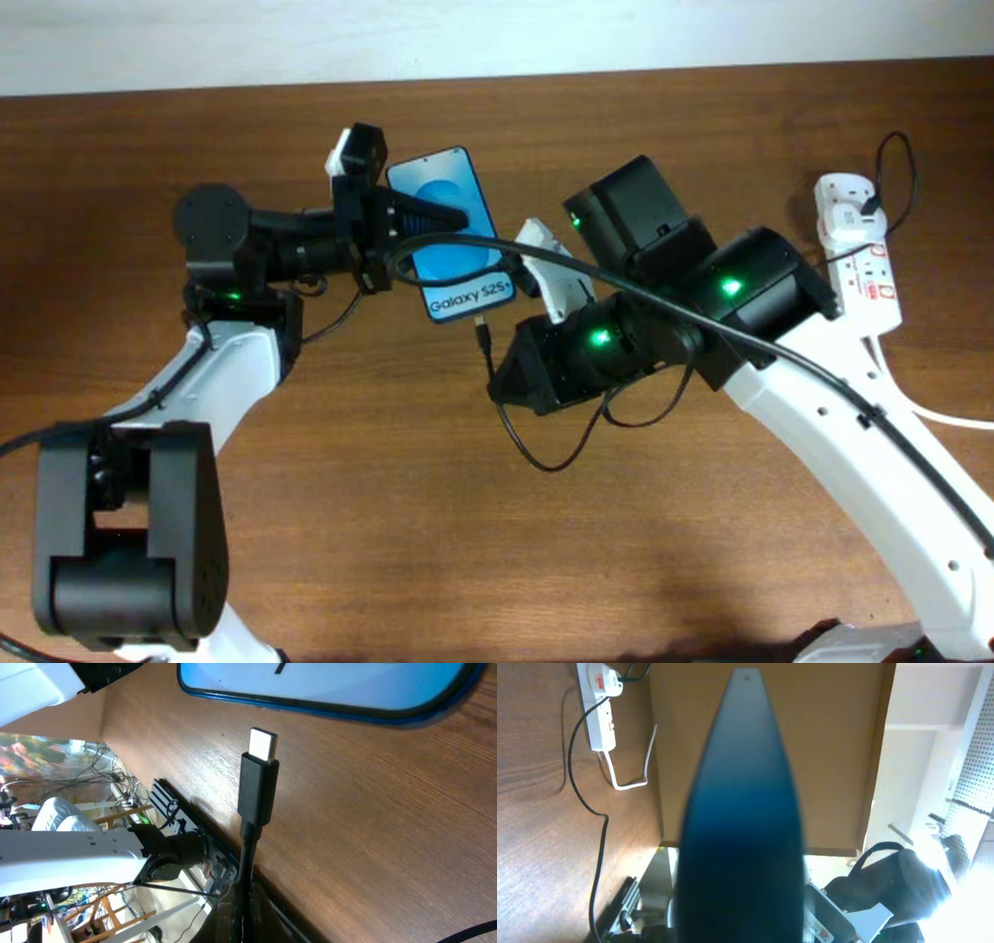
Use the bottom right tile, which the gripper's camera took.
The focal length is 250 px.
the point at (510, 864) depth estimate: 0.31m.
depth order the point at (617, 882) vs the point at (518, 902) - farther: The point at (617, 882).
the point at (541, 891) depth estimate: 0.36m.
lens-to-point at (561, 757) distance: 0.40m.
